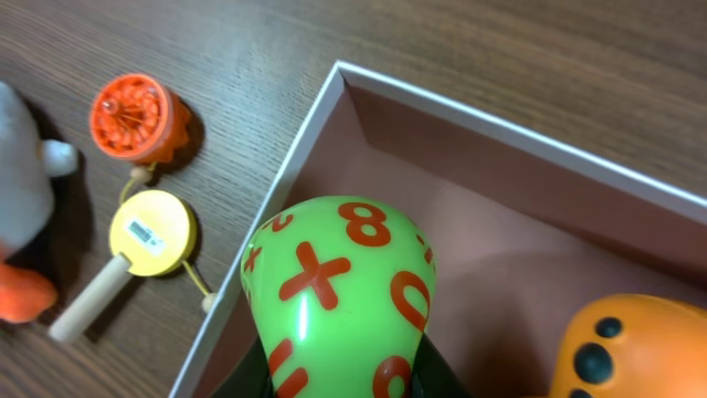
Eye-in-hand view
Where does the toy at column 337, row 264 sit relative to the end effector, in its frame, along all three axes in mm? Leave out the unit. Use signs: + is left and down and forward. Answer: 2, -28, -11
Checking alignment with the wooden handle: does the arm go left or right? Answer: left
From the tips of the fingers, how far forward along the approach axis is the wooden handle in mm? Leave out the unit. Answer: 84
